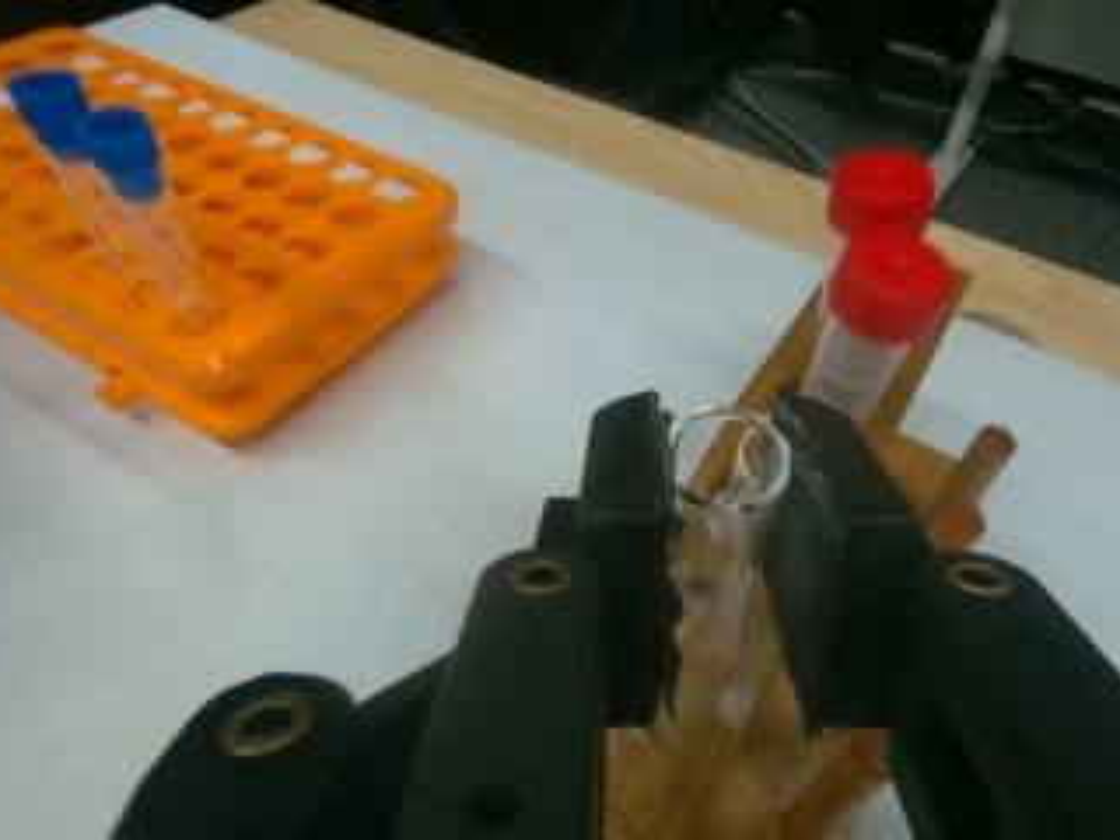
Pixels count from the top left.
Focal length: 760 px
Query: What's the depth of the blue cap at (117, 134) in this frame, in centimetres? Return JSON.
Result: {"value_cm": 18.6}
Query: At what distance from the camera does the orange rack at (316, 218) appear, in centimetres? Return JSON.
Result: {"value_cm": 27.3}
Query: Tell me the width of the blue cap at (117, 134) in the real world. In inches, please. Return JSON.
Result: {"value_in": 0.6}
